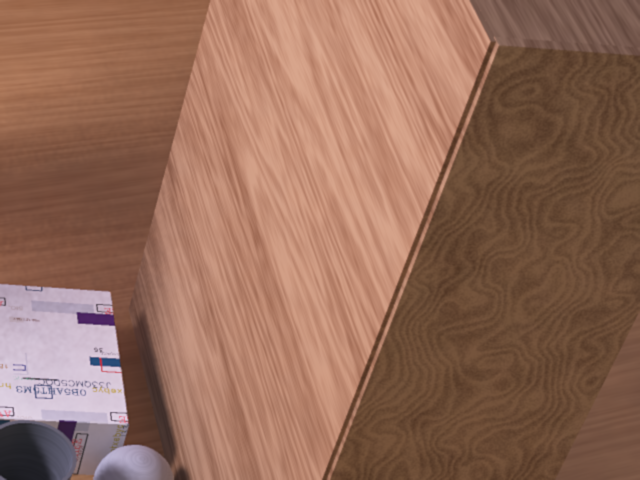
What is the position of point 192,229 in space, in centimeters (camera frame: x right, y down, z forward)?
(-10.5, -0.9, 152.7)

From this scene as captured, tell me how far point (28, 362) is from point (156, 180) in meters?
0.378

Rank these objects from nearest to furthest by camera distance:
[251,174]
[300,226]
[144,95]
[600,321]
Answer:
[600,321], [300,226], [251,174], [144,95]

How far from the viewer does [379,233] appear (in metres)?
1.148

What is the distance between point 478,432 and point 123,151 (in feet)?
2.493

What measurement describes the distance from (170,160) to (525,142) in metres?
0.589

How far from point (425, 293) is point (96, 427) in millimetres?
471

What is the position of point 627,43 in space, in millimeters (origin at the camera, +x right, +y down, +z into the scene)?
(174, -111, 1045)

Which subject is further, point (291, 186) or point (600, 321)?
point (291, 186)

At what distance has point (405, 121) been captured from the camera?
1.115 meters

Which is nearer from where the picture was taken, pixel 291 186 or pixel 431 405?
pixel 431 405

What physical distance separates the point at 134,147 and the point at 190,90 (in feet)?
1.202

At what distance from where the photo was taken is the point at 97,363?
155.6 cm

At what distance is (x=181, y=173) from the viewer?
5.126ft

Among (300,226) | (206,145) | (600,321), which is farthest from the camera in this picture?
(206,145)

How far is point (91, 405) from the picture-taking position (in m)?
1.518

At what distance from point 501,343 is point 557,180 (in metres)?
0.135

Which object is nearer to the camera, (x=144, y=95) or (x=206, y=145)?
(x=206, y=145)

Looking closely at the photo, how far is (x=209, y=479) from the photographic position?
146.3cm

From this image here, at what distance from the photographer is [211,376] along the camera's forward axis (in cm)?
146.6

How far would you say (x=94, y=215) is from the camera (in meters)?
1.802

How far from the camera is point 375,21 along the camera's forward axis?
1165 mm

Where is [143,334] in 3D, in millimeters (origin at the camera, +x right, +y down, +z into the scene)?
(-159, 85, 1661)
